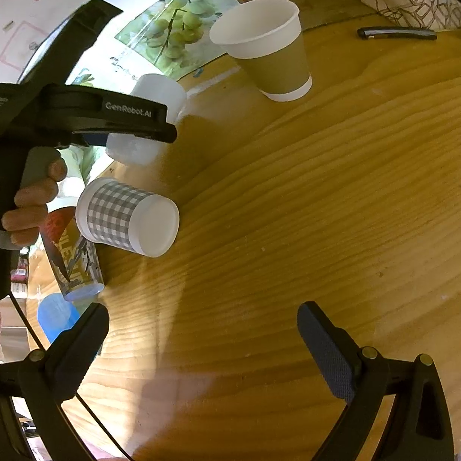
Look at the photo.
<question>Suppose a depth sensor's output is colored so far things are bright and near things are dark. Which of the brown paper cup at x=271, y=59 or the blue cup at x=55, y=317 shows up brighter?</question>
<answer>the blue cup</answer>
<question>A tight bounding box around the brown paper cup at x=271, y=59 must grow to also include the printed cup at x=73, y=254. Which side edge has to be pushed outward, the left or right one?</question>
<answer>left</answer>
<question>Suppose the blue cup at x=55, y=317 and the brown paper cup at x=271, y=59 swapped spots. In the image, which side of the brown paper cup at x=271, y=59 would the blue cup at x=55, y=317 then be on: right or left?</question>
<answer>right</answer>
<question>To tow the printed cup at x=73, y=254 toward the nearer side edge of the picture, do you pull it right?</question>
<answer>no</answer>
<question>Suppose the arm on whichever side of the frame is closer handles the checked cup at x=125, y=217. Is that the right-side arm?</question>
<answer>no</answer>
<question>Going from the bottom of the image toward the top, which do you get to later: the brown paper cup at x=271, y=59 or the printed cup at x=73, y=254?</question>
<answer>the brown paper cup</answer>
